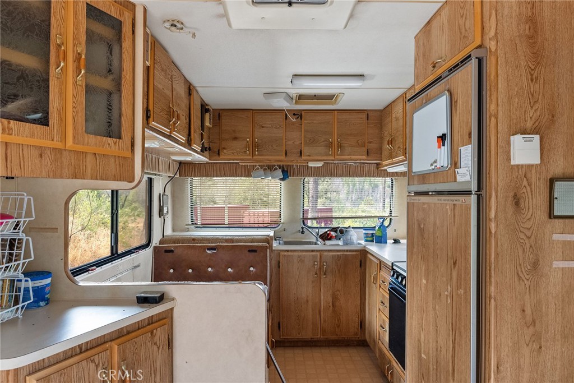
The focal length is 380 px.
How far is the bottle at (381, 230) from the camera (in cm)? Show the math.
Opposite edges: (381, 218), (380, 243)
True size: about 21.6 cm
Apparent size = sqrt((381 - 380)^2 + (243 - 218)^2) = 25 px
Depth = focal length * true size / apparent size = 380 * 21.6 / 25 = 328.3 cm
